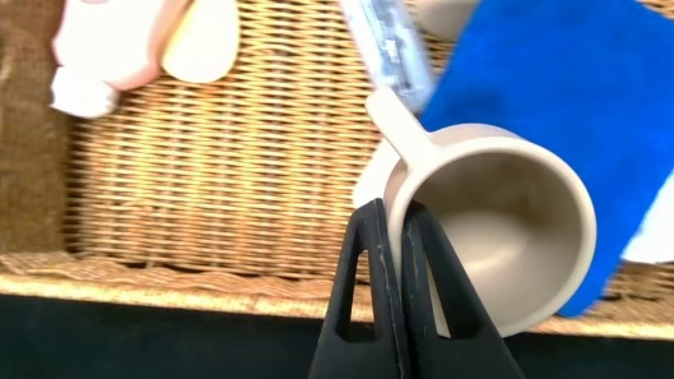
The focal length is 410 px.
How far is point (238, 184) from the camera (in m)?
0.245
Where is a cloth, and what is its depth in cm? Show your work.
Position in the image: (585, 74)
Opposite edges: (451, 61), (656, 192)
Span in the image = √((656 - 451)² + (192 - 61)²) = 243 px
Real span ≈ 11.6 cm
Distance from the camera = focal length × real span / span in the image = 410 × 11.6 / 243 = 19.6 cm
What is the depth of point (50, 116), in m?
0.218
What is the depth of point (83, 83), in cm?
21.6
